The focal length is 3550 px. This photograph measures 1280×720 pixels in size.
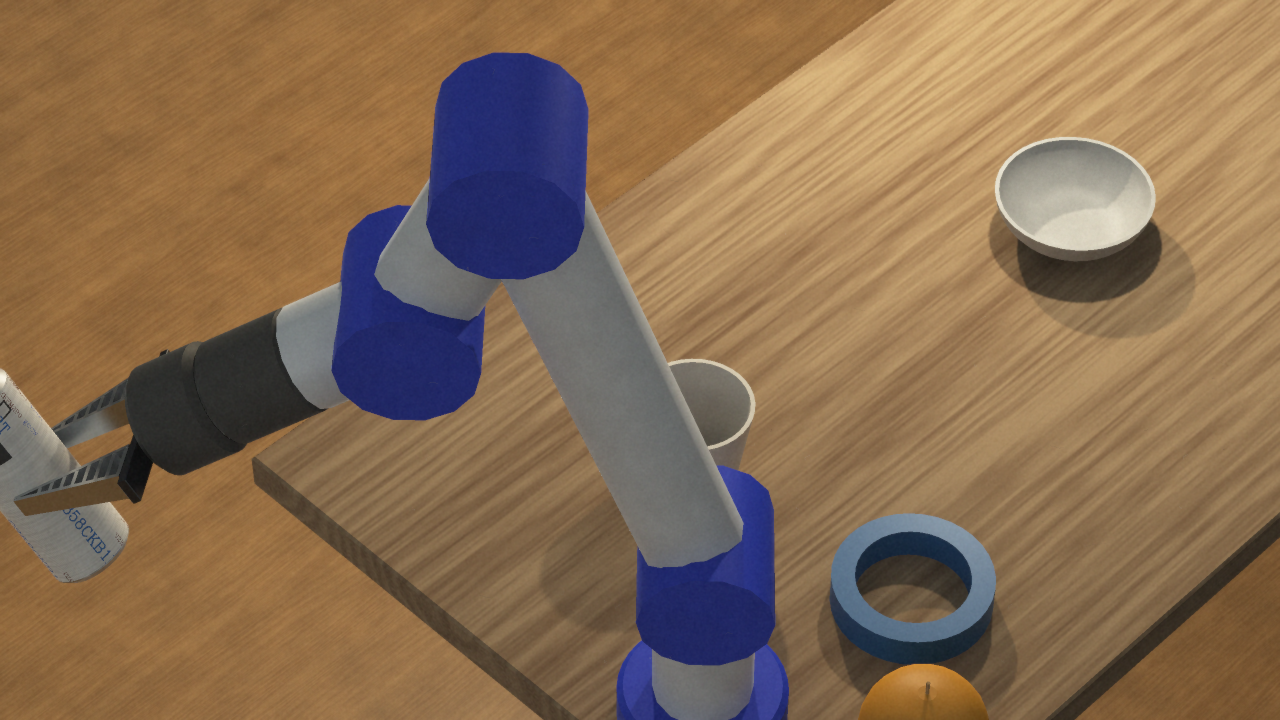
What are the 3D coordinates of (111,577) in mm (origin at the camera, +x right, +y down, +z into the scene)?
(-487, 200, 3265)

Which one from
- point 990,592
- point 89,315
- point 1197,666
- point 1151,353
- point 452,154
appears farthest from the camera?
point 89,315

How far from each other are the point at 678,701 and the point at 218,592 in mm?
1134

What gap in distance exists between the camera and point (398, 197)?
11.801 ft

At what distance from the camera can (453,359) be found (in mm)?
1957

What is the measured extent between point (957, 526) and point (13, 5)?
5.814 ft

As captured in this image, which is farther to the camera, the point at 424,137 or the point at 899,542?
the point at 424,137

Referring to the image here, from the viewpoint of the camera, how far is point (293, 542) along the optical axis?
3293 millimetres

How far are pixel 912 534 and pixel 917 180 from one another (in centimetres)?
35.2

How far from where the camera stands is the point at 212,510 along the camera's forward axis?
10.890 feet

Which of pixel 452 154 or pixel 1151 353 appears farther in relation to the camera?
pixel 1151 353

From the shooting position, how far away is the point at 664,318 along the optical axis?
2.488 m

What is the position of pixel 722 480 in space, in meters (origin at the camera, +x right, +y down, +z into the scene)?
(0.049, 0.071, 2.088)

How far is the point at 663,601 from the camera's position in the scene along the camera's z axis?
6.874ft

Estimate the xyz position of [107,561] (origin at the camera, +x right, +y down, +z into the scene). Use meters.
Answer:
(-0.315, 0.119, 2.096)

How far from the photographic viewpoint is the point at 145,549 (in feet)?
10.785

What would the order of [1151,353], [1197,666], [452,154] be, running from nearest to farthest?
[452,154]
[1151,353]
[1197,666]

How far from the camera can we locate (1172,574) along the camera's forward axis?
91.90 inches

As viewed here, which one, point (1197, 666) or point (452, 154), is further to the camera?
point (1197, 666)

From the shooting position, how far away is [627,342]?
196.4 centimetres

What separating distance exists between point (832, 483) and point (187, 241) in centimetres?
132.1

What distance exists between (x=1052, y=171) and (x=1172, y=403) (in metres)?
0.222

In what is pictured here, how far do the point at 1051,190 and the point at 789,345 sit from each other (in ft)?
0.797
